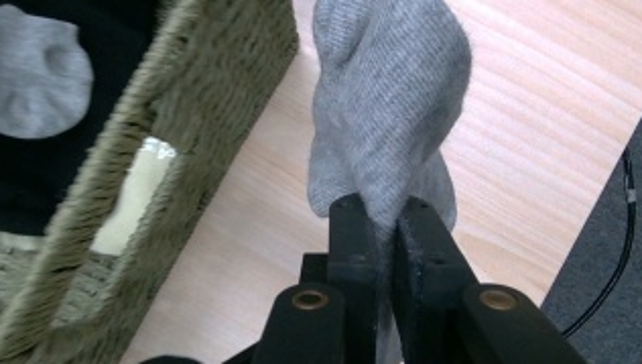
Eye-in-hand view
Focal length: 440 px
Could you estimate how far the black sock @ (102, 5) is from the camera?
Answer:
I'd say 0.248 m.
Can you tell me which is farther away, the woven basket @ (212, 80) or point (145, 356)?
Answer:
The more distant is point (145, 356).
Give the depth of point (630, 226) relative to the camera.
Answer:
0.856 m from the camera.
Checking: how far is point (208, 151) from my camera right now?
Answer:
Around 0.211 m.
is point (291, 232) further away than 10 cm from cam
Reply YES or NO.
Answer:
YES.
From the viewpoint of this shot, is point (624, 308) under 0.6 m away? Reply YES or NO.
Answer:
NO.
